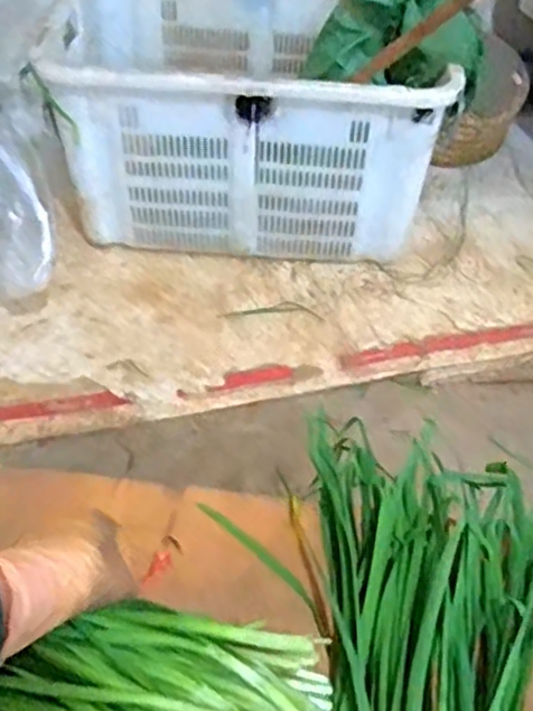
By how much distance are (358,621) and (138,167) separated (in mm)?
928

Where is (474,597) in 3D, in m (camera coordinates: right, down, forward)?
(0.148, 0.173, 0.531)

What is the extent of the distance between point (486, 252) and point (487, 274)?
0.07 metres

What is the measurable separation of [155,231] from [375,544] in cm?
90.4

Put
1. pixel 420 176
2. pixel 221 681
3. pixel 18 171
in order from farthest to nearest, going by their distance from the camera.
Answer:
pixel 420 176
pixel 18 171
pixel 221 681

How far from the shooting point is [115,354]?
1206mm

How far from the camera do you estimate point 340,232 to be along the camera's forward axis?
1306mm

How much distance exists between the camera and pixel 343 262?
4.475 ft

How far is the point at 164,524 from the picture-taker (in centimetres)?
59.4

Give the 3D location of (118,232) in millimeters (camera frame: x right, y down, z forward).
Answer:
(-264, -219, 1356)

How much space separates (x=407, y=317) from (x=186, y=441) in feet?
1.44

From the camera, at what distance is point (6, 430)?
1.08m

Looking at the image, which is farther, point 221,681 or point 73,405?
point 73,405

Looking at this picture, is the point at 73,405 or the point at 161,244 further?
the point at 161,244

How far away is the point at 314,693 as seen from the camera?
1.595ft

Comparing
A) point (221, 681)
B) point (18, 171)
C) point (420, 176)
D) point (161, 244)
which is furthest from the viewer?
point (161, 244)

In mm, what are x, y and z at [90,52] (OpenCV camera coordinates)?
(-330, -569, 1433)

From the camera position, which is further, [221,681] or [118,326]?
[118,326]

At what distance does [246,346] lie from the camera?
121.4 cm

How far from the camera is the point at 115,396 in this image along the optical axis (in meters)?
1.13

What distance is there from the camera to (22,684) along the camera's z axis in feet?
1.29

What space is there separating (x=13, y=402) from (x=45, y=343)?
13.5 cm

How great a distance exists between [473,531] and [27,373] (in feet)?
2.66
